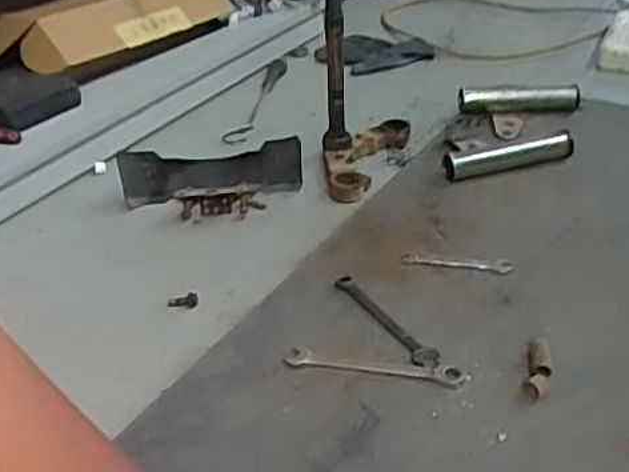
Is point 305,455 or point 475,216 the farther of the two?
point 475,216

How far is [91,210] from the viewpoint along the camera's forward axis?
1001 millimetres

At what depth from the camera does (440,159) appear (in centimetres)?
105.1

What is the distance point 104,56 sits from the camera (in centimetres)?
117.7

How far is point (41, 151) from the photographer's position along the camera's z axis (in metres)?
1.052

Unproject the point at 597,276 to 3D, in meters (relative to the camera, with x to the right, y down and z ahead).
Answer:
(0.319, 0.046, 0.831)

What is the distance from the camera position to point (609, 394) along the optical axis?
0.658 m

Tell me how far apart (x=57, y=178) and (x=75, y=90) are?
130mm

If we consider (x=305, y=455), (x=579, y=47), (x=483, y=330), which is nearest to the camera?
(x=305, y=455)

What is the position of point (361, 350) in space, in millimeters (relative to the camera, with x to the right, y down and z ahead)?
(47, 114, 743)

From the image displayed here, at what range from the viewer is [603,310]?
75.2cm

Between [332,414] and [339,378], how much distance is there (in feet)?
0.165

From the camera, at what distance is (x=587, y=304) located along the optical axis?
2.521 ft

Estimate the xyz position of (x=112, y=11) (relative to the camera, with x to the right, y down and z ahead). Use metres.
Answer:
(-0.322, -0.358, 1.189)

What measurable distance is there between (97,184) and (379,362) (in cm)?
54.8

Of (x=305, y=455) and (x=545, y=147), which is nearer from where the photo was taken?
(x=305, y=455)

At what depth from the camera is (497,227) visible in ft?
2.987

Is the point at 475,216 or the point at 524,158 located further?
the point at 524,158

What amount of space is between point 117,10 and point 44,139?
0.853 ft

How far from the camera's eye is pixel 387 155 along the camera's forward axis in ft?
3.662

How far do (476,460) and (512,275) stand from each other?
273 mm

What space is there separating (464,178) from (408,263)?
213mm

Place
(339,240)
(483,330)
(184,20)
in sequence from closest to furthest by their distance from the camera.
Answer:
(483,330) < (339,240) < (184,20)
